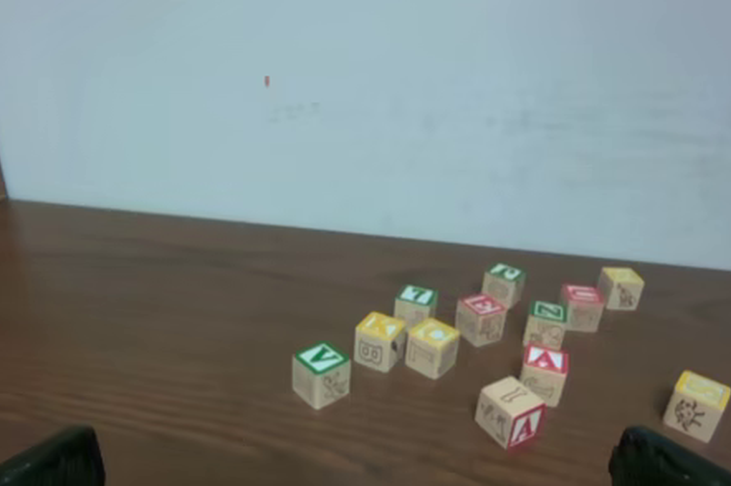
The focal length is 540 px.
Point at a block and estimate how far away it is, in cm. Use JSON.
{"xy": [700, 399], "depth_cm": 35.1}
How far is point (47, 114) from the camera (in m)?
0.633
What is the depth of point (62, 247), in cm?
57.5
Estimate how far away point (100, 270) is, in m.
0.529
